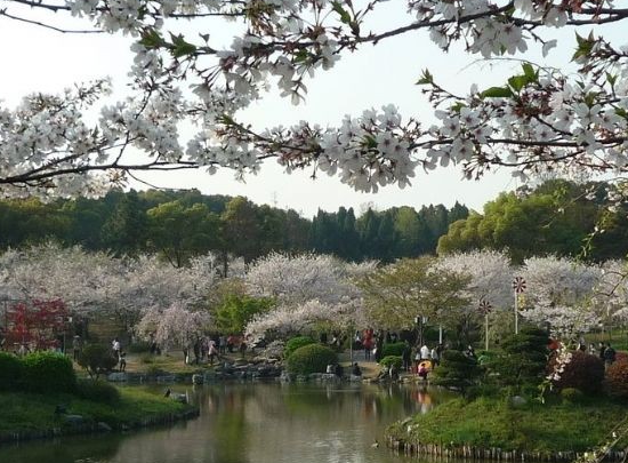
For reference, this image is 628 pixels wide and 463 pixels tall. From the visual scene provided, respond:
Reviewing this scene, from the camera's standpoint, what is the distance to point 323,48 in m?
2.01

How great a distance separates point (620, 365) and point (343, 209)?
38499 mm

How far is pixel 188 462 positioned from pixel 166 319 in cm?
1572

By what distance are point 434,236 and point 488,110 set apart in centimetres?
4628

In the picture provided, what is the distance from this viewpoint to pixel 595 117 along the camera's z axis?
202cm

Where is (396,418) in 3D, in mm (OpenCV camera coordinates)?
(1501, 3395, 14410)

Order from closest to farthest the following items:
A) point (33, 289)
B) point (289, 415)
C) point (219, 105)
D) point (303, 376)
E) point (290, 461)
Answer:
point (219, 105) < point (290, 461) < point (289, 415) < point (303, 376) < point (33, 289)

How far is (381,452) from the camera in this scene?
37.1ft

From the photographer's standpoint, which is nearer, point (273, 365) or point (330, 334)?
point (273, 365)

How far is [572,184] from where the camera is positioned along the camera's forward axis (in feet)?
13.7

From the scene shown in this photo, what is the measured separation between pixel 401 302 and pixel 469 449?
47.1 ft

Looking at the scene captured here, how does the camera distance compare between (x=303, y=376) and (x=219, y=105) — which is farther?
(x=303, y=376)

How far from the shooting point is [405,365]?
23.8 meters

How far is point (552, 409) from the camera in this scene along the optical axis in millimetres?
11452

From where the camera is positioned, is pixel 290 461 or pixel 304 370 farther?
pixel 304 370

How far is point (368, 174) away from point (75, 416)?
12.1 m

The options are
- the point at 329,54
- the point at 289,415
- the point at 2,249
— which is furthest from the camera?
the point at 2,249

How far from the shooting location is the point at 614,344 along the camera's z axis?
25.5 metres

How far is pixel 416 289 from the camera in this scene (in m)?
25.1

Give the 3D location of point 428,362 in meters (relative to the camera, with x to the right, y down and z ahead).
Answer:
(3.06, 3.50, 21.24)

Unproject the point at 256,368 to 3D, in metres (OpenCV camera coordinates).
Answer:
(-1.71, 4.07, 23.79)

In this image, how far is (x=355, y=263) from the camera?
140 feet

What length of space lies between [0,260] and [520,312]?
18.8 meters
